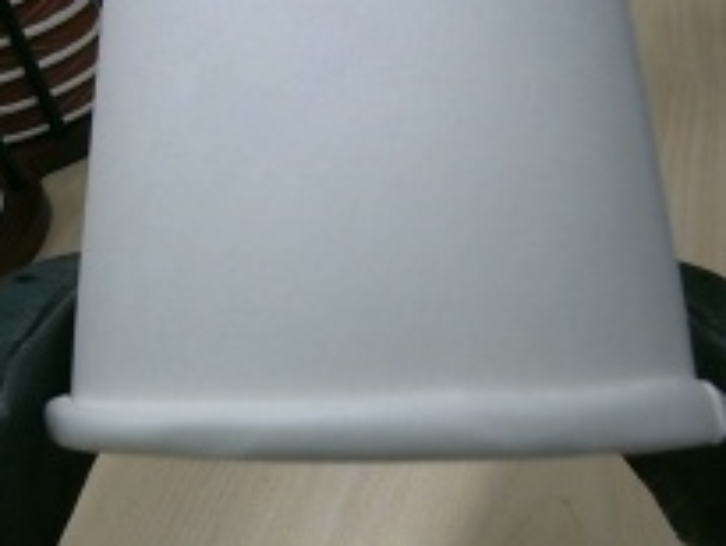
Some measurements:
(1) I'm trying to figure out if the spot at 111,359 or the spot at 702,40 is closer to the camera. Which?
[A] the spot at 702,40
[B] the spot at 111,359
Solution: [B]
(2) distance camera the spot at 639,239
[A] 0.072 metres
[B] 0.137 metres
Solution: [A]
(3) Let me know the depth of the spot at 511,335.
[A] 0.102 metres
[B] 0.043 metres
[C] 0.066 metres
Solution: [C]
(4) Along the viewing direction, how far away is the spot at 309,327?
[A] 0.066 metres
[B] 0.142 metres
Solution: [A]
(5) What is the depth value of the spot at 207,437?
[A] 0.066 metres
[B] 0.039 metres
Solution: [A]
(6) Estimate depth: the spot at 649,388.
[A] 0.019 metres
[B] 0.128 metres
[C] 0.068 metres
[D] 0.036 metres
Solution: [C]
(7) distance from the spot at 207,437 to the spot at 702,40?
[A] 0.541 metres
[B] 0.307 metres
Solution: [B]
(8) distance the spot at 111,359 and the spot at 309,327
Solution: 0.020 metres
